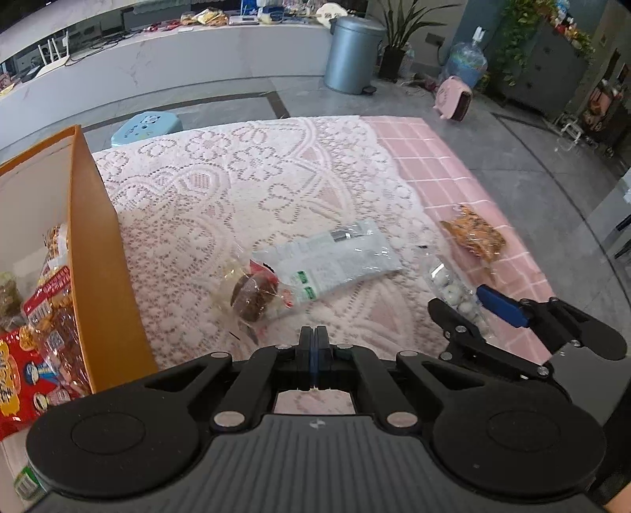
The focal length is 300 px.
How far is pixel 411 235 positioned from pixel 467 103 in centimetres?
149.5

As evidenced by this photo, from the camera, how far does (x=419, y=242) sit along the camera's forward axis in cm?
30.7

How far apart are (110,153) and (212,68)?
123.8cm

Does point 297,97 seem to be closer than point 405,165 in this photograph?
No

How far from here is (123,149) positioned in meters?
0.321

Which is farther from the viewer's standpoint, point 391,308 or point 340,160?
point 340,160

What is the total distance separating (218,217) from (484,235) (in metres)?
0.297

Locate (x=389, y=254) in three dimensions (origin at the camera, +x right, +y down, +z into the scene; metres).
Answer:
(0.073, -0.010, 0.284)

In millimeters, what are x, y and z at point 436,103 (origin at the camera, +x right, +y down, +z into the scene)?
(725, -968, 1468)

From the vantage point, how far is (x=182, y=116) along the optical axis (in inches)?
41.93

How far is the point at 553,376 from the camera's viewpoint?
116mm

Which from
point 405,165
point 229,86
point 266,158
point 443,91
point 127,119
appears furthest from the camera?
point 443,91

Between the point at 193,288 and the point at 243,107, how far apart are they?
1.172 m

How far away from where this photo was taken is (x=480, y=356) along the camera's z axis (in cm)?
14.3

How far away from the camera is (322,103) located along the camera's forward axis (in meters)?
1.250

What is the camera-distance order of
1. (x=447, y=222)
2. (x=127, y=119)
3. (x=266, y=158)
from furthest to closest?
(x=127, y=119), (x=266, y=158), (x=447, y=222)

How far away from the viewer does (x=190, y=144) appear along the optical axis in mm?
339

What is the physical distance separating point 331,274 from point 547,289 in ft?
1.001

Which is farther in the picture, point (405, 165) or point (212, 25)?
point (212, 25)

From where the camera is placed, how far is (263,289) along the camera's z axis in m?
0.206

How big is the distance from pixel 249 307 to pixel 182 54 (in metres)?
1.486

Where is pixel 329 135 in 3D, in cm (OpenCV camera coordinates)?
(2.0, -18.3, 38.8)

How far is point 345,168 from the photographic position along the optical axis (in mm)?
352
